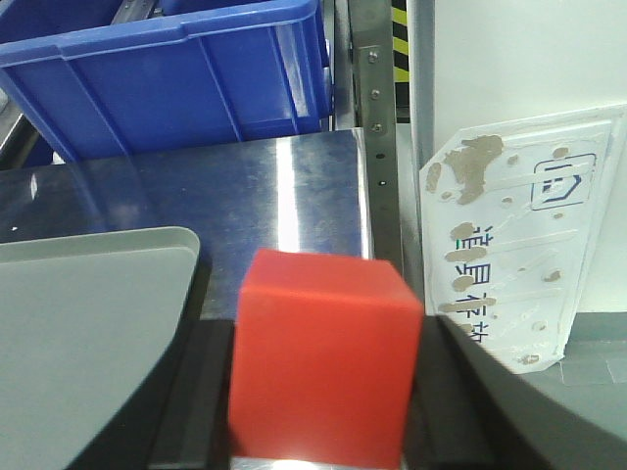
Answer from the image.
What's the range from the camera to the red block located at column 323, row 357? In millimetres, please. Looks like 90 millimetres.
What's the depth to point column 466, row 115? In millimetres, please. 762 millimetres or so.
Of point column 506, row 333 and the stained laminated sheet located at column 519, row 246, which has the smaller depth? The stained laminated sheet located at column 519, row 246 is closer.
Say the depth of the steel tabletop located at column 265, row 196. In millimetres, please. 459 millimetres, roughly.
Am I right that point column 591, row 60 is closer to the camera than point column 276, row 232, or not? no
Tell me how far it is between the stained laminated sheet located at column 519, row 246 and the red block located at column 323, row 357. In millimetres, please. Best guess: 892 millimetres.
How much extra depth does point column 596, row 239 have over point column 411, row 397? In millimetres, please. Roughly 809 millimetres.
